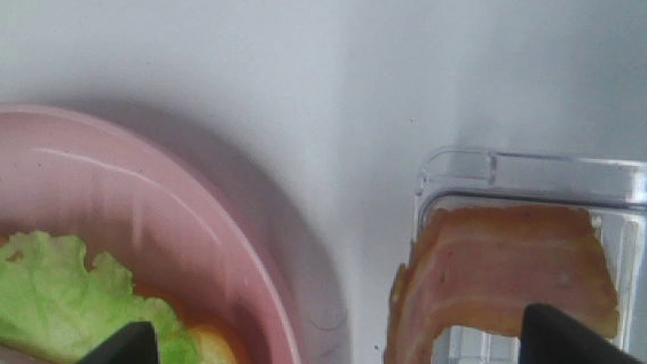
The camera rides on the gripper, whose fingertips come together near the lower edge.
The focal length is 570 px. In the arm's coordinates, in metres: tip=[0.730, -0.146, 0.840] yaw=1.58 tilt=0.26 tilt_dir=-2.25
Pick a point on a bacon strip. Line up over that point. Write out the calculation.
Bacon strip: pixel (482, 261)
Going straight down, the gripper lands at: (374, 237)
Offset right in the picture ≈ 0.039 m
Offset up in the picture ≈ -0.003 m
Picture right, in the arm's axes = (cos(yaw), sin(yaw)) = (cos(1.58), sin(1.58)) = (-0.009, 1.000)
Picture up, in the arm's axes = (-sin(yaw), cos(yaw)) = (-1.000, -0.009)
Move = offset right * picture right + offset up * picture up = 0.039 * (-0.009, 1.000) + (-0.003) * (-1.000, -0.009) = (0.003, 0.039) m
New position = tip + move = (0.730, -0.146) + (0.003, 0.039) = (0.733, -0.107) m
Length of the move = sqrt(0.003^2 + 0.039^2) = 0.039 m
Lined up already (within 0.02 m)? 0.039 >= 0.02, so no
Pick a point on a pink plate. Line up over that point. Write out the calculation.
Pink plate: pixel (55, 169)
Going straight down, the gripper lands at: (374, 237)
Offset right in the picture ≈ -0.125 m
Offset up in the picture ≈ 0.022 m
Picture right, in the arm's axes = (cos(yaw), sin(yaw)) = (cos(1.58), sin(1.58)) = (-0.009, 1.000)
Picture up, in the arm's axes = (-sin(yaw), cos(yaw)) = (-1.000, -0.009)
Move = offset right * picture right + offset up * picture up = -0.125 * (-0.009, 1.000) + 0.022 * (-1.000, -0.009) = (-0.021, -0.125) m
New position = tip + move = (0.730, -0.146) + (-0.021, -0.125) = (0.709, -0.271) m
Length of the move = sqrt((-0.021)^2 + (-0.125)^2) = 0.127 m
Lined up already (within 0.02 m)? 0.127 >= 0.02, so no
